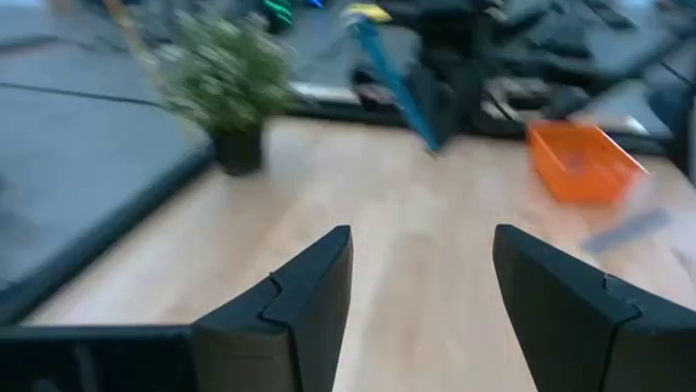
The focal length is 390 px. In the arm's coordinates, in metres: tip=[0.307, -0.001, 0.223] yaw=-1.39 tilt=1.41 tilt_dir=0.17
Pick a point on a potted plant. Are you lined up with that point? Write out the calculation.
Potted plant: pixel (227, 89)
Going straight down, the gripper lands: below the image
Error right in the image ≈ -0.201 m
Error up in the image ≈ 0.364 m
Image right, in the arm's axes = (cos(yaw), sin(yaw)) = (cos(-1.39), sin(-1.39)) = (0.180, -0.984)
Image up, in the arm's axes = (-sin(yaw), cos(yaw)) = (0.984, 0.180)
Move = error right × image right + error up × image up = -0.201 × (0.180, -0.984) + 0.364 × (0.984, 0.180) = (0.322, 0.263) m
New position = tip + move = (0.307, -0.001) + (0.322, 0.263) = (0.629, 0.262) m
Length of the move = √(0.322² + 0.263²) = 0.416 m
Lined up (within 0.02 m)? 0.416 ≥ 0.02, so no
